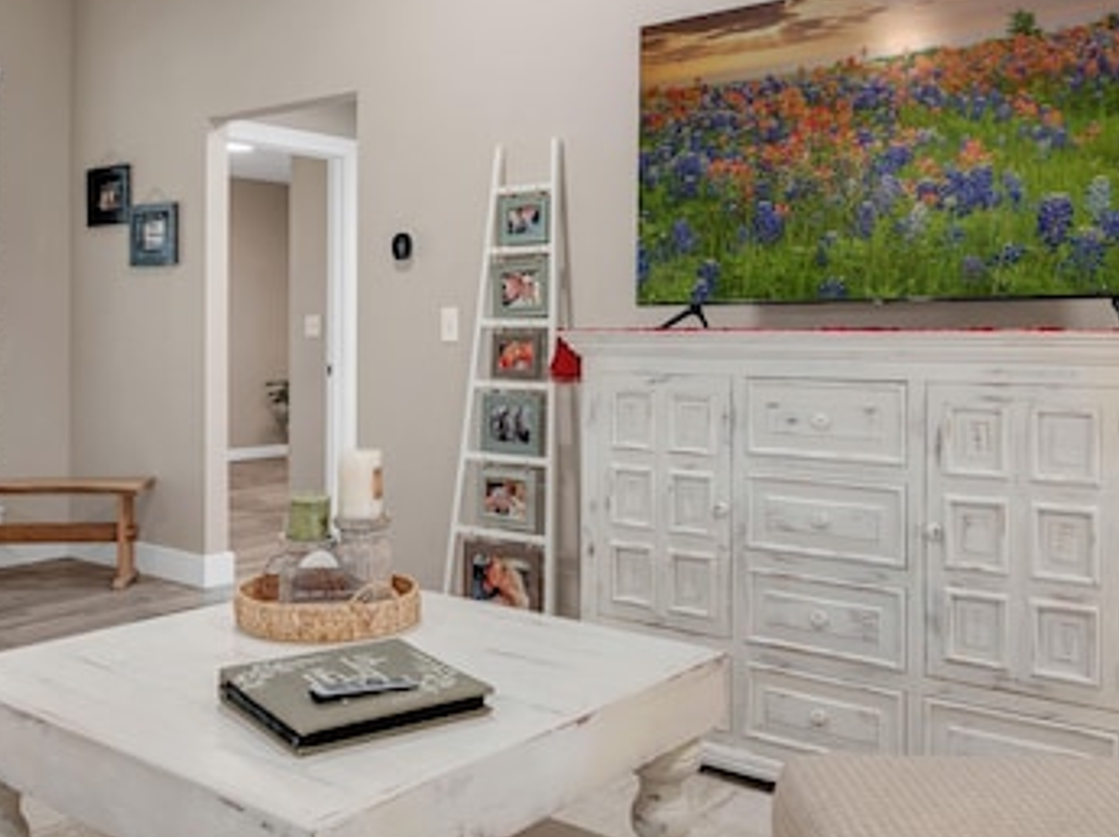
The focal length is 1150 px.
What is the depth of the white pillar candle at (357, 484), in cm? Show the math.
Edge pixels: (359, 447), (360, 520)
Physical span across the view ~ 13.7 cm
Span in pixels = sqrt((360 - 359)**2 + (520 - 447)**2) = 73 px
Depth = focal length * physical span / span in pixels = 1150 * 13.7 / 73 = 215.8 cm
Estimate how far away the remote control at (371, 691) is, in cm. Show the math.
Edge pixels: (306, 691), (421, 688)
Physical span across the view ~ 17.2 cm
Span in pixels = sqrt((421 - 306)**2 + (691 - 688)**2) = 115 px
Depth = focal length * physical span / span in pixels = 1150 * 17.2 / 115 = 172.0 cm
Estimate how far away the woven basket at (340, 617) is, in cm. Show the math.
Edge pixels: (232, 609), (422, 610)
Physical span across the view ~ 35.4 cm
Span in pixels = sqrt((422 - 232)**2 + (610 - 609)**2) = 190 px
Depth = focal length * physical span / span in pixels = 1150 * 35.4 / 190 = 214.3 cm
